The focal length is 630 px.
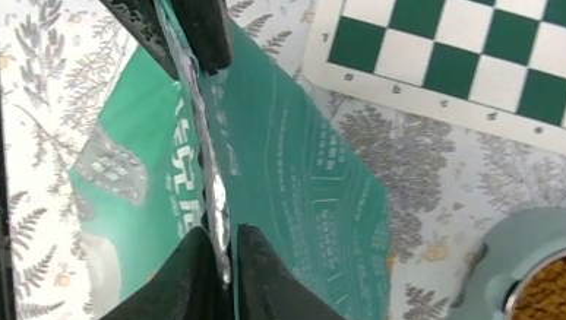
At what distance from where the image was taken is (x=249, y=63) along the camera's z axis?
7.45 inches

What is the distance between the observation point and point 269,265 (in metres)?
0.11

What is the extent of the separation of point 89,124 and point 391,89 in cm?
23.1

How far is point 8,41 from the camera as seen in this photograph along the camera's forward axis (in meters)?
0.47

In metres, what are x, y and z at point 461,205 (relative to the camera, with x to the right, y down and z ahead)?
(0.133, 0.034, 0.492)

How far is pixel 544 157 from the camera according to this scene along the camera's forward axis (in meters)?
0.50

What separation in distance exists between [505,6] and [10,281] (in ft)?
1.42

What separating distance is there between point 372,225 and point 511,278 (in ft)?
0.64

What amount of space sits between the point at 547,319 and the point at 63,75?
399mm

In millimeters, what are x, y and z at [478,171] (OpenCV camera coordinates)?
(147, 9, 493)

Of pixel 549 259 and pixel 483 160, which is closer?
pixel 549 259

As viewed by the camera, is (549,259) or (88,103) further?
(88,103)

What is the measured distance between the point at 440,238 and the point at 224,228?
392 millimetres

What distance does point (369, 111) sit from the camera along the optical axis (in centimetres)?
48.8

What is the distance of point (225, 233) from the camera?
0.403 ft

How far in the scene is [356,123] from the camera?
19.17 inches

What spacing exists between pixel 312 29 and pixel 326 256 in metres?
0.27

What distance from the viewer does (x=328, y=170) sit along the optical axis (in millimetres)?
254

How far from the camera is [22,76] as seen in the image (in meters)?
0.47

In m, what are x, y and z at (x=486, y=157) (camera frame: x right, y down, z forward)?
(0.152, -0.002, 0.494)
